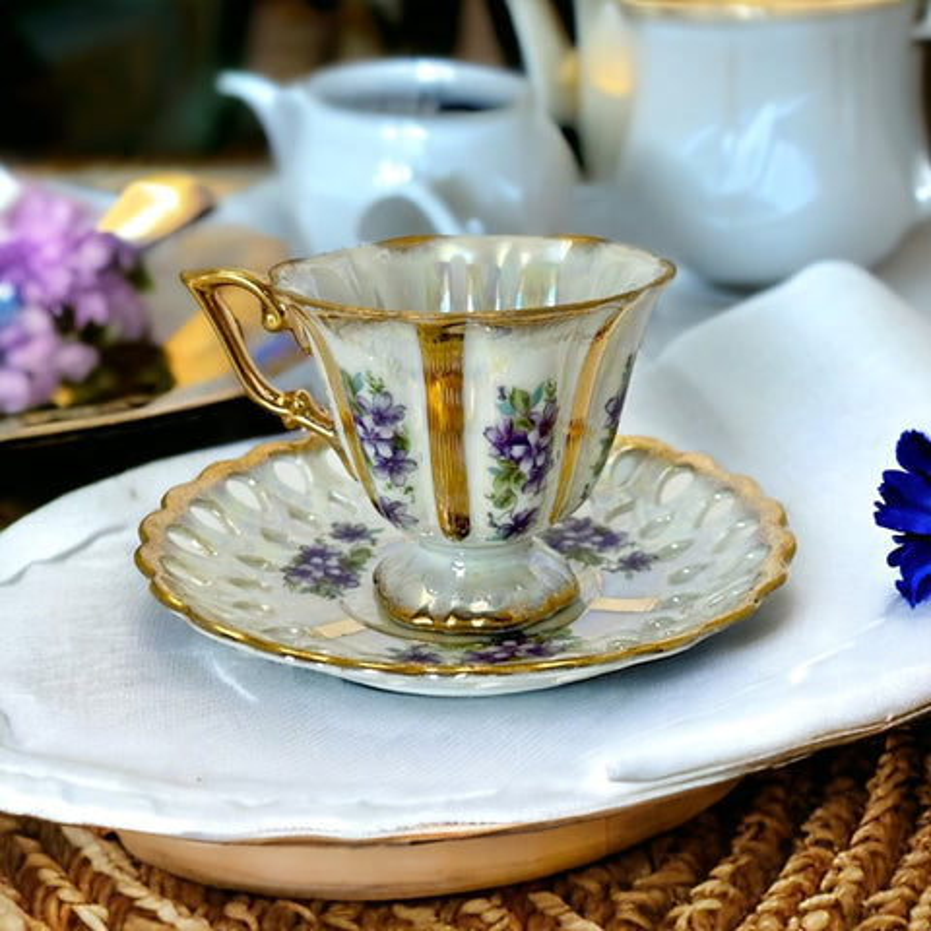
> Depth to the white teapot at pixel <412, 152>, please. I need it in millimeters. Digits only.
772
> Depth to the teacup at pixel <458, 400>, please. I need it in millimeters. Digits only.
536
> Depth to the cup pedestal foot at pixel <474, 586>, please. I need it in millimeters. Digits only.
560
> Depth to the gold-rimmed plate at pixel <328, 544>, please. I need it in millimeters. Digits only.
596
